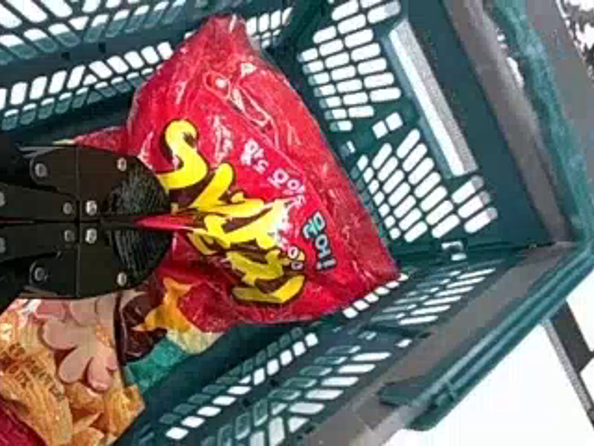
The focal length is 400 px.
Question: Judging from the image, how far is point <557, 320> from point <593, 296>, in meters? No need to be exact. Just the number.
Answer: 0.24

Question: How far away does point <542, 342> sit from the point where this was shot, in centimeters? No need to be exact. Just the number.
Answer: 37

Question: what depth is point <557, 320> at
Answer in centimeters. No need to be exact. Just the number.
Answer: 147

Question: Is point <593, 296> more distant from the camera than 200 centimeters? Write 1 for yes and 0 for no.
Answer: 0

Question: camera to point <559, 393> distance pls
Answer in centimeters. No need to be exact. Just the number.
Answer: 38

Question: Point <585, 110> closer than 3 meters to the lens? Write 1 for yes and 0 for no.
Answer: 1

